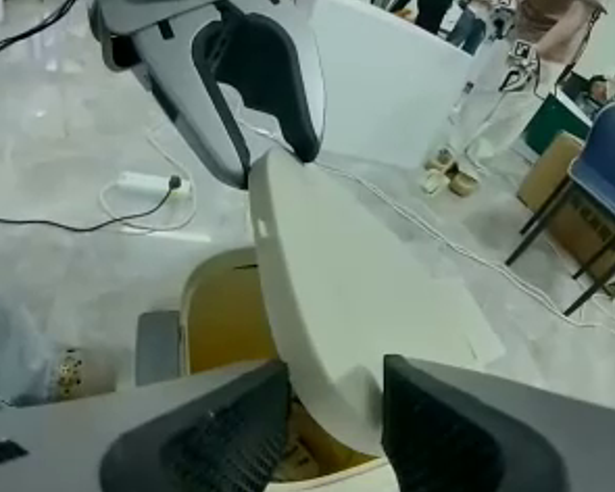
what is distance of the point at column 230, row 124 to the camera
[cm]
15.8
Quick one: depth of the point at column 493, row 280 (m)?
1.015
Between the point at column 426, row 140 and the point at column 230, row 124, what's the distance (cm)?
141.6
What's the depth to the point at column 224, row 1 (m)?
0.148
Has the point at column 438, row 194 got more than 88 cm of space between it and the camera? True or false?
true
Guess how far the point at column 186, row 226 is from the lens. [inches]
31.5
